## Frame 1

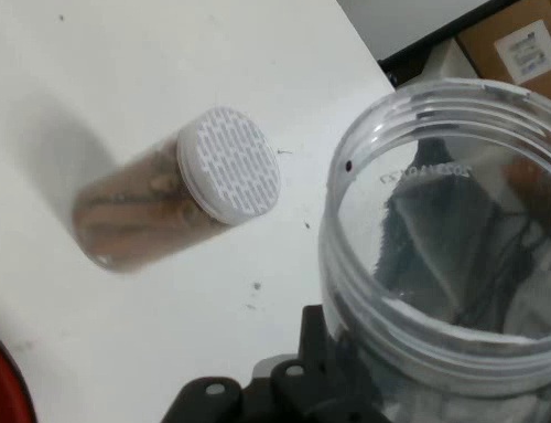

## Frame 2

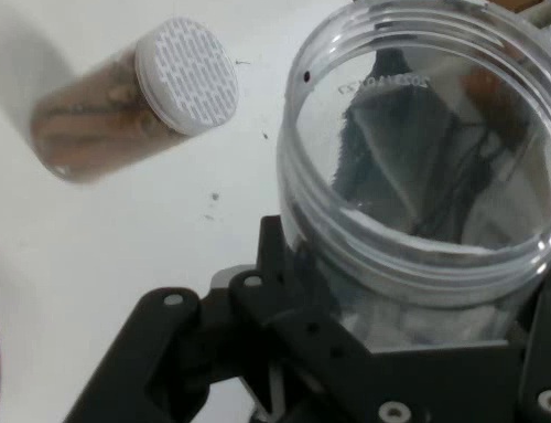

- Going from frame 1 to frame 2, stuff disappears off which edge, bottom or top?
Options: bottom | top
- top
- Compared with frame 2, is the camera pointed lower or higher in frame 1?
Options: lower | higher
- higher
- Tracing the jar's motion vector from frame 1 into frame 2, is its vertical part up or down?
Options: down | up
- up
